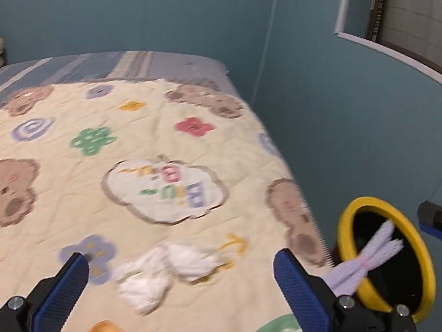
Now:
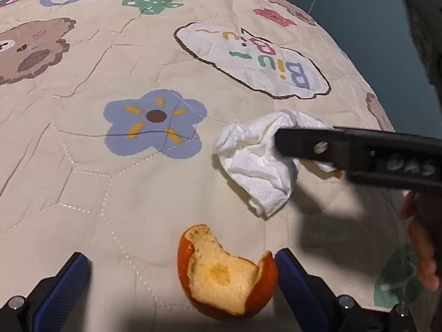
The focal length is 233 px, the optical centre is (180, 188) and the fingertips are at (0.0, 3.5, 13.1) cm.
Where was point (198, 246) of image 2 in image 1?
[103, 331]
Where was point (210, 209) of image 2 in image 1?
[112, 312]
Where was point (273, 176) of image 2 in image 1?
[145, 292]
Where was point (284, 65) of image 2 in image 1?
[185, 190]
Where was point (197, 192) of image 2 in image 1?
[106, 303]
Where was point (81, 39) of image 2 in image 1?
[43, 188]
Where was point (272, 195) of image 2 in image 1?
[144, 303]
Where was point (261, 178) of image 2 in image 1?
[137, 294]
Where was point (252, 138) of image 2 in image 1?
[135, 270]
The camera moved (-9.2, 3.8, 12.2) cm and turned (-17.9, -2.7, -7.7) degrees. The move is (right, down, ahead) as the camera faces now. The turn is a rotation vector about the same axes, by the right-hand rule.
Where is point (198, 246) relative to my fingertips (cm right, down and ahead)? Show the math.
Match in image 1: (103, 331)
Lens distortion: too large to triangulate
Depth ≈ 11.0 cm
Right of the camera = (x − centre x) × depth / focal length = (198 − 180) × 11.0 / 233 = 0.8 cm
Down from the camera = (y − centre y) × depth / focal length = (246 − 188) × 11.0 / 233 = 2.7 cm
Offset = (right, down, depth) − fingertips = (0.8, 2.7, 11.0) − (0.0, 3.5, 13.1) = (0.8, -0.8, -2.1) cm
Would closing now pinch that exact spot? maybe
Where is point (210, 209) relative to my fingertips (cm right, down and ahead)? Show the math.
Match in image 1: (112, 312)
Lens distortion: too large to triangulate
Depth ≈ 13.2 cm
Right of the camera = (x − centre x) × depth / focal length = (210 − 180) × 13.2 / 233 = 1.7 cm
Down from the camera = (y − centre y) × depth / focal length = (209 − 188) × 13.2 / 233 = 1.2 cm
Offset = (right, down, depth) − fingertips = (1.7, 1.2, 13.2) − (0.0, 3.5, 13.1) = (1.7, -2.3, 0.1) cm
Would closing now pinch that exact spot? no
